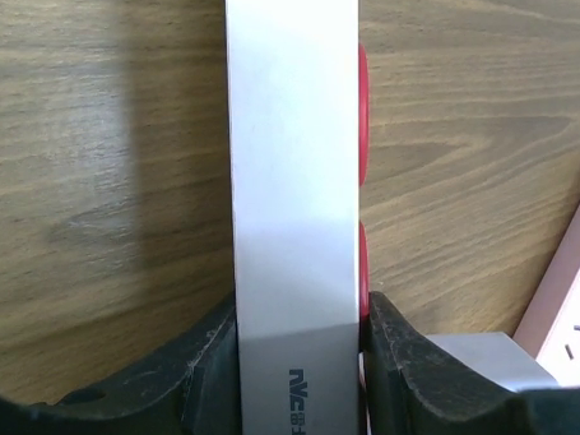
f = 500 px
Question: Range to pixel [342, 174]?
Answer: 4.5 in

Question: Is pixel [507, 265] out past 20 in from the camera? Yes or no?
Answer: No

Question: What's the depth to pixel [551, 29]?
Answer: 9.7 in

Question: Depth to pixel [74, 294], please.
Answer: 5.0 in

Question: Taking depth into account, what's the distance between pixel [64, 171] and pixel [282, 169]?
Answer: 2.1 in

